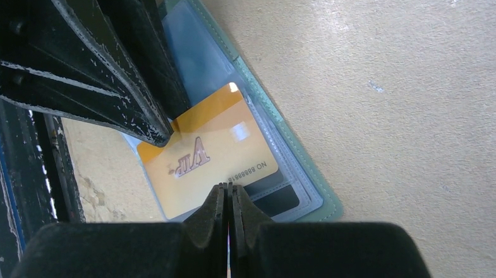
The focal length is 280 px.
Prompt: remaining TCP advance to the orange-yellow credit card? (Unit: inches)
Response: 1.0 inches

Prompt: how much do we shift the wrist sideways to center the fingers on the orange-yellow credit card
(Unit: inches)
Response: left: 0.3 inches

